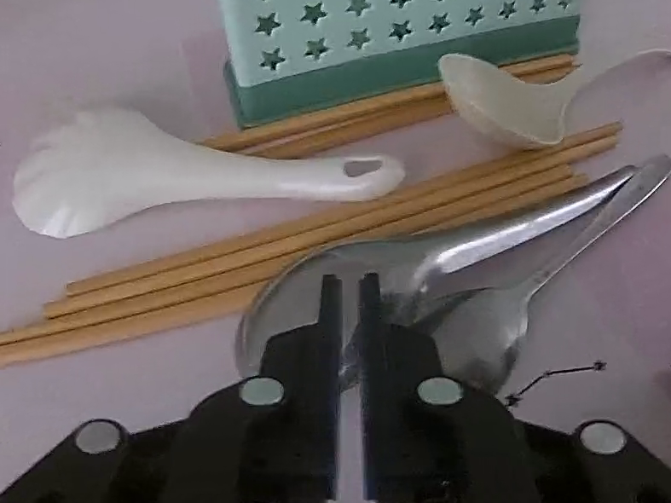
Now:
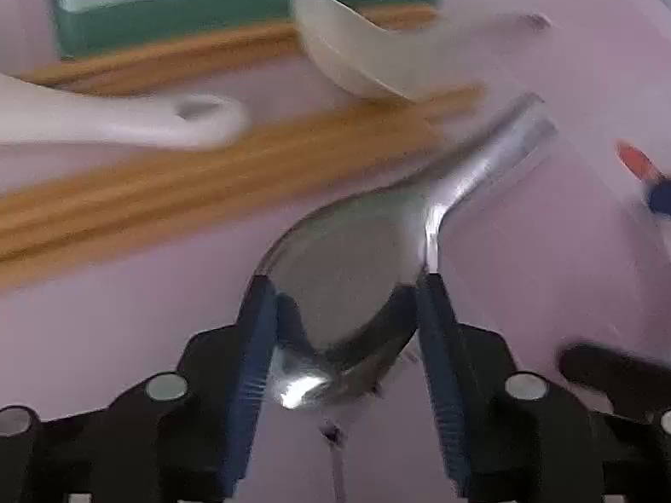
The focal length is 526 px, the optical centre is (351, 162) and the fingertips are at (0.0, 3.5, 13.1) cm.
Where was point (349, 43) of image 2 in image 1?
[492, 99]
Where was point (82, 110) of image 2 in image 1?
[258, 170]
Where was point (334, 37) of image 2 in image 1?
[478, 95]
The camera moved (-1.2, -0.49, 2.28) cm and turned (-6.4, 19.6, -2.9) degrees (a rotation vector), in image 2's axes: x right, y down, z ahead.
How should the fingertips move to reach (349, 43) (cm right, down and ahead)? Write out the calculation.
In image 1: (492, 99)
Lens distortion: too large to triangulate
Depth ≈ 17.4 cm
Right of the camera = (x − centre x) × depth / focal length = (349 − 351) × 17.4 / 526 = -0.1 cm
Down from the camera = (y − centre y) × depth / focal length = (43 − 162) × 17.4 / 526 = -3.9 cm
From the fingertips = (right, down, depth) − fingertips = (-0.1, -3.9, 17.4) − (0.0, 3.5, 13.1) = (-0.1, -7.4, 4.3) cm
Between the fingers? no
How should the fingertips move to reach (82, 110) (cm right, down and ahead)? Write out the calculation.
In image 1: (258, 170)
Lens distortion: too large to triangulate
Depth ≈ 14.5 cm
Right of the camera ≈ -8.2 cm
Down from the camera ≈ -1.6 cm
From the fingertips = (right, down, depth) − fingertips = (-8.2, -1.6, 14.5) − (0.0, 3.5, 13.1) = (-8.2, -5.1, 1.4) cm
Between the fingers? no
